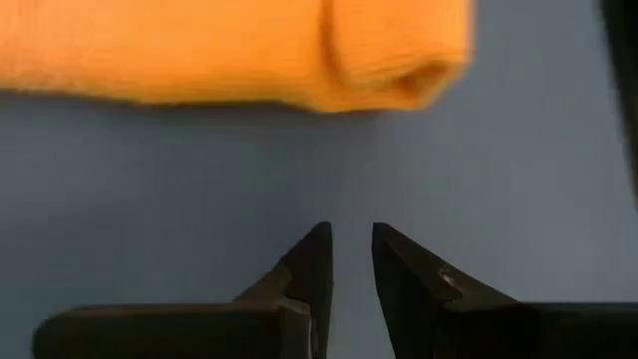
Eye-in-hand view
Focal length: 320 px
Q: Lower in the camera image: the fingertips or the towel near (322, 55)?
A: the fingertips
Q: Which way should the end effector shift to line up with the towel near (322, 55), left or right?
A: left
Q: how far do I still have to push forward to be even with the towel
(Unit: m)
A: about 0.023 metres
